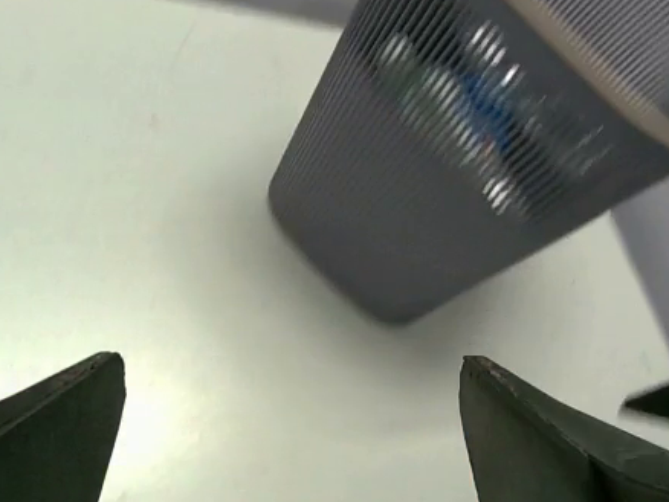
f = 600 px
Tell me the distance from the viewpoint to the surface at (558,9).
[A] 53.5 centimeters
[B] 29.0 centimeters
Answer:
[A]
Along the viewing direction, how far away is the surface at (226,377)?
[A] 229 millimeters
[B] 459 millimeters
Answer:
[B]
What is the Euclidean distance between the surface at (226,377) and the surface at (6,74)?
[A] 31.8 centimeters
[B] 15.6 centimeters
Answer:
[A]
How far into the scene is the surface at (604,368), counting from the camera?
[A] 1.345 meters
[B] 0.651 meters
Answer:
[B]
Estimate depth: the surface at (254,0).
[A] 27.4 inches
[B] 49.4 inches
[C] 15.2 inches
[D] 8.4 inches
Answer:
[A]
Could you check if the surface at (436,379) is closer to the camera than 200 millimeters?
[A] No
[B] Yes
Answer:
[A]
